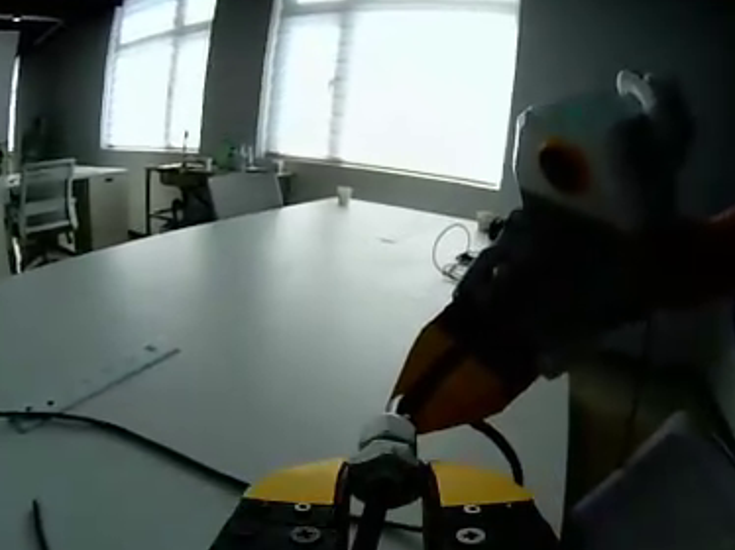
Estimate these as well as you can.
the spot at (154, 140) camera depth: 355.1 centimeters
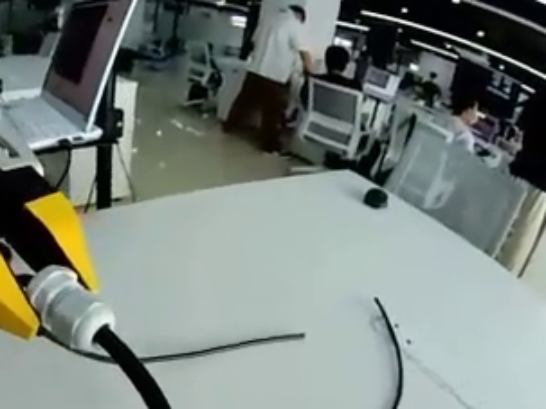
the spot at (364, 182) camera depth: 117.6 centimeters
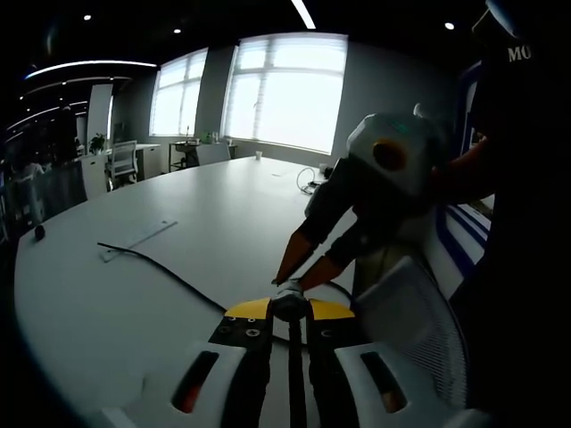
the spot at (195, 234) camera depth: 52.6 centimeters
